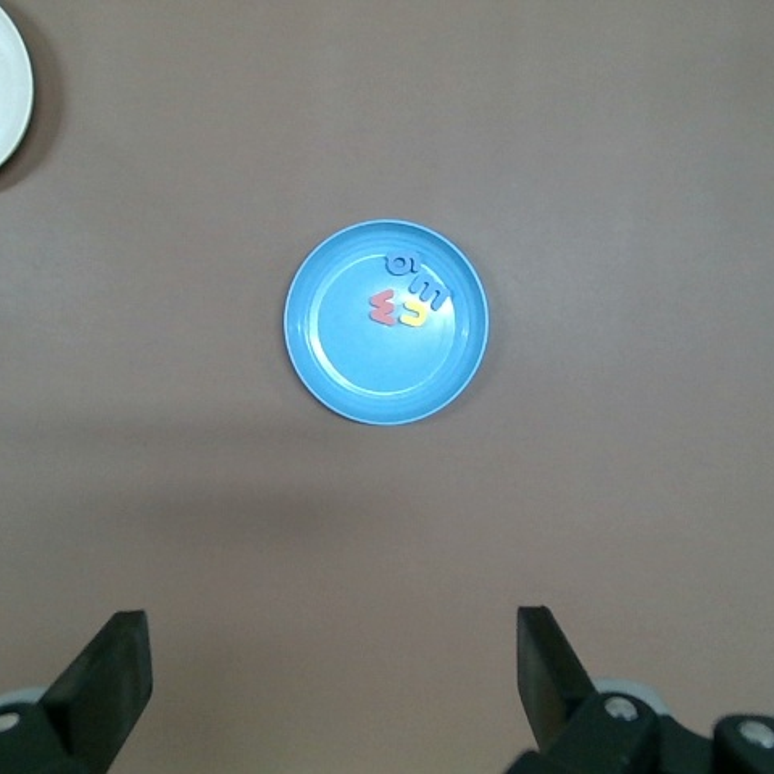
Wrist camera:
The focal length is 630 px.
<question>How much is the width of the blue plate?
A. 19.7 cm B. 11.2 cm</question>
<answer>A</answer>
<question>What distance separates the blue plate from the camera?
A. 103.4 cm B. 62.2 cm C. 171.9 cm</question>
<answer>B</answer>
